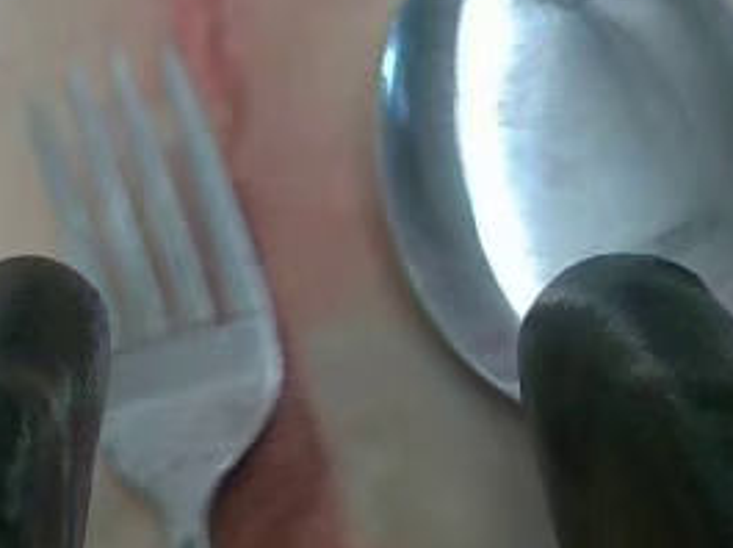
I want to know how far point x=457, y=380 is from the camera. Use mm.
About 118 millimeters

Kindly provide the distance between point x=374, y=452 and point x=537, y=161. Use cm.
About 3.7 centimeters

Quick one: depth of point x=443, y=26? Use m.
About 0.126 meters

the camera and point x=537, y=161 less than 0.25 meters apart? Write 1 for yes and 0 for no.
1

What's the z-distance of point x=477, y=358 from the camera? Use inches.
About 4.6 inches

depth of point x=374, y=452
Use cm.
About 11.7 centimeters

